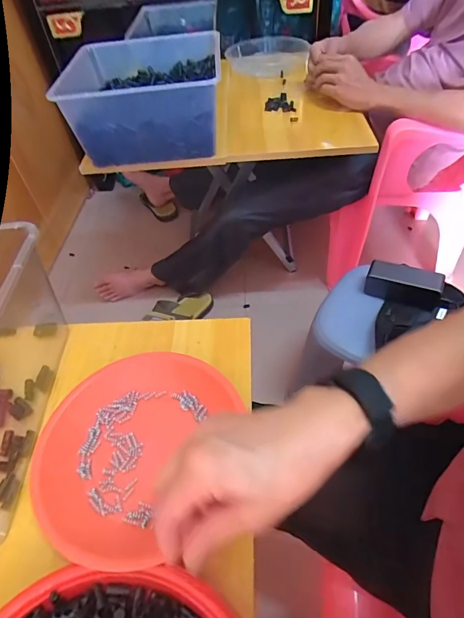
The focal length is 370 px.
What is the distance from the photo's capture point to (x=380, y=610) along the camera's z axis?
1.373 ft

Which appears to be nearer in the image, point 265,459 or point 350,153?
point 265,459

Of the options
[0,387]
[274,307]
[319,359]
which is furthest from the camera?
[274,307]

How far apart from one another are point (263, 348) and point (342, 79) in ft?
2.335

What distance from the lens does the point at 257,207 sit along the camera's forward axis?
0.862 m

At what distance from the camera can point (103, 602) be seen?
0.279 metres

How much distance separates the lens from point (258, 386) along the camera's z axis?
111.4 centimetres

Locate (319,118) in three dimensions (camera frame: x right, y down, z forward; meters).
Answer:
(0.201, -0.439, 0.859)

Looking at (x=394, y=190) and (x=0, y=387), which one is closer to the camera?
(x=0, y=387)

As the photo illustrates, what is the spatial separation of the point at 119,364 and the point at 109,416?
5.5cm

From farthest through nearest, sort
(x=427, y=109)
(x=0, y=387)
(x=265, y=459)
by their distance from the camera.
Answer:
(x=427, y=109), (x=0, y=387), (x=265, y=459)

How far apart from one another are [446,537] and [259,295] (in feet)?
2.893

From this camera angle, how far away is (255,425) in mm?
248

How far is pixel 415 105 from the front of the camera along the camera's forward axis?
0.754 meters

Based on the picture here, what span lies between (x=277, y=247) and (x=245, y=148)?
1.169 ft

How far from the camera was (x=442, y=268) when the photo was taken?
113.8 cm

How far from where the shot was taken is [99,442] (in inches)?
14.66

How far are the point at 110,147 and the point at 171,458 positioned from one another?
599 millimetres

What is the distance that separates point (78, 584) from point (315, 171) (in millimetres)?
771

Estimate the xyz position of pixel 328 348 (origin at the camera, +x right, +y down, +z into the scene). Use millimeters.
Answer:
(176, 72, 681)

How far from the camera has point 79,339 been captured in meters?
0.463

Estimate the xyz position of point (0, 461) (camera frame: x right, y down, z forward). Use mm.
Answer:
(-228, 150, 370)

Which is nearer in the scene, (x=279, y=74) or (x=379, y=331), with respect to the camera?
(x=379, y=331)
